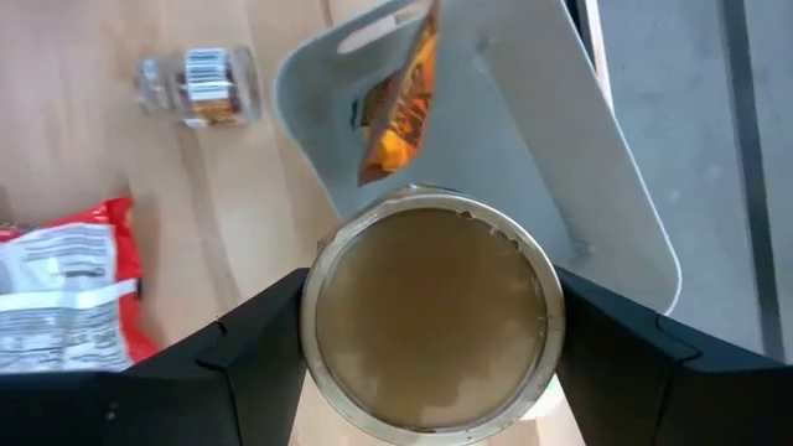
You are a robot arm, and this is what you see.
Q1. How far across, left or right, is the small bottle from the jaws?
A1. 4.3 inches left.

Q2. How far is the tan-lidded jar at (434, 310) from the end effector fingertips?
A2. 0.8 inches.

